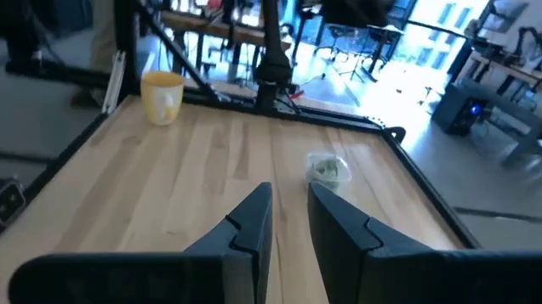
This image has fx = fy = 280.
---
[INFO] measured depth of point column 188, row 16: 1575 millimetres
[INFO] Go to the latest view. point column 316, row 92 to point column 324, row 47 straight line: 1406 millimetres
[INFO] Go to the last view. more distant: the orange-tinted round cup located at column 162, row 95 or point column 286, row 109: Point column 286, row 109
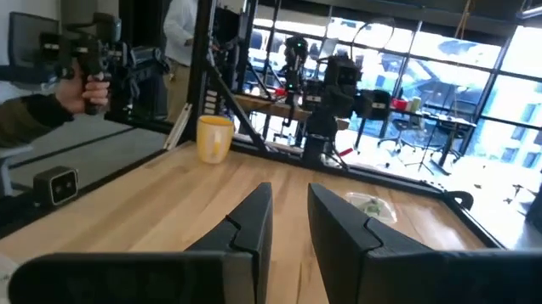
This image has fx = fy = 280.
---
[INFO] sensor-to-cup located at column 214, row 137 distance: 640 millimetres
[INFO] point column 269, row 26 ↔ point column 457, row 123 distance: 2853 millimetres
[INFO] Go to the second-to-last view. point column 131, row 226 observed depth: 399 millimetres
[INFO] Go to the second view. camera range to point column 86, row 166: 2194 millimetres
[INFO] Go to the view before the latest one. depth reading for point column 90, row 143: 528 millimetres
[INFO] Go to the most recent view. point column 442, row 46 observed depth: 3866 millimetres
